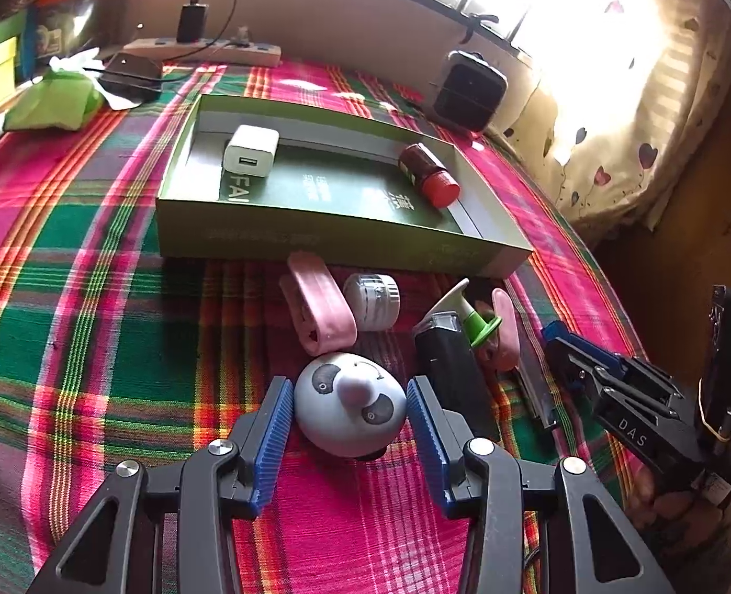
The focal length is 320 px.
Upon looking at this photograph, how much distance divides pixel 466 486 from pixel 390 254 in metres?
0.133

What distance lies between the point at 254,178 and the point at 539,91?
708mm

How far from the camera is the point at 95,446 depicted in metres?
0.079

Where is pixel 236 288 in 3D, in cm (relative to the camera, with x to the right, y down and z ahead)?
(-6.2, -0.4, 14.6)

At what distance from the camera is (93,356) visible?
98 millimetres

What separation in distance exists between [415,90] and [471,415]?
68.1cm

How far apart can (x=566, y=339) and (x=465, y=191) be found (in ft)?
0.526

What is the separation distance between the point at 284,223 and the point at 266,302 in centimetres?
3.8

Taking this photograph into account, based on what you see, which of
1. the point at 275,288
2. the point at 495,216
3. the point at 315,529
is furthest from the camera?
the point at 495,216

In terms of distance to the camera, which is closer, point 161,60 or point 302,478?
point 302,478

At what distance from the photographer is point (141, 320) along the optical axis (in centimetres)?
11.7

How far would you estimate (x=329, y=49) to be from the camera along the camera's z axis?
0.495 metres

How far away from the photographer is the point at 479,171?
386 millimetres

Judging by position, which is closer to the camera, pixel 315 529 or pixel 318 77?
pixel 315 529

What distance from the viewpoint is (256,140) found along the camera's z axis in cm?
19.0

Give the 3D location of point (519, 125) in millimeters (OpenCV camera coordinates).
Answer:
(370, -404, 623)

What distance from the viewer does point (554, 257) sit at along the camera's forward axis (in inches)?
12.60

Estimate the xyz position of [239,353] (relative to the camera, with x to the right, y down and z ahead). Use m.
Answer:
(-0.053, 0.024, 0.128)

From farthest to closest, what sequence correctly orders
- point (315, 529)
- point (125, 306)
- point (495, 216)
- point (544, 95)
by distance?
point (544, 95)
point (495, 216)
point (125, 306)
point (315, 529)

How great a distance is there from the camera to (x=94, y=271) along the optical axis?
0.118m

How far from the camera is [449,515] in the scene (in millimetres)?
64

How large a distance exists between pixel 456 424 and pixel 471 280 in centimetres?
15.2

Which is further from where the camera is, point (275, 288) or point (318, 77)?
point (318, 77)
